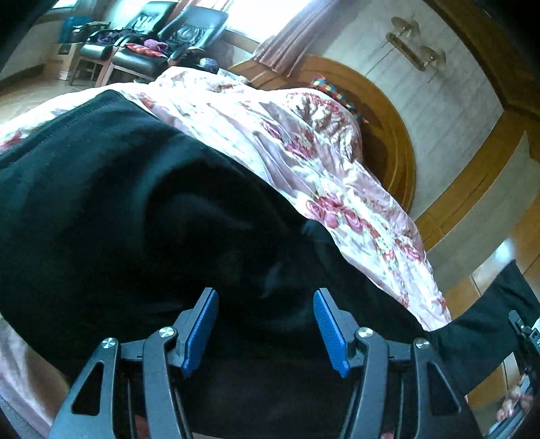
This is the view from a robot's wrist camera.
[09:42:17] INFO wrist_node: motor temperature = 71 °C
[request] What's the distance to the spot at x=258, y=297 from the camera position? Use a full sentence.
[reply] Measured from the camera, the spot at x=258, y=297 is 14.8 centimetres away.
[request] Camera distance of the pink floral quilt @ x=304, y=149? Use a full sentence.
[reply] From where the picture was taken, the pink floral quilt @ x=304, y=149 is about 58.1 centimetres away.
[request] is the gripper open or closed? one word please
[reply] open
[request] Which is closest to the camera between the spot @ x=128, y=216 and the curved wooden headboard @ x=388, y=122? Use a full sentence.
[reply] In the comparison between the spot @ x=128, y=216 and the curved wooden headboard @ x=388, y=122, the closer to the camera is the spot @ x=128, y=216.
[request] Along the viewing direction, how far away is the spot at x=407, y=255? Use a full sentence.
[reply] The distance between the lens and the spot at x=407, y=255 is 55.5 centimetres.
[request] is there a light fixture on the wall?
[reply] yes, there is
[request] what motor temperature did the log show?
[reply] the log showed a motor temperature of 71 °C.
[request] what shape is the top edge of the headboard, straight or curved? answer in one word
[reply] curved
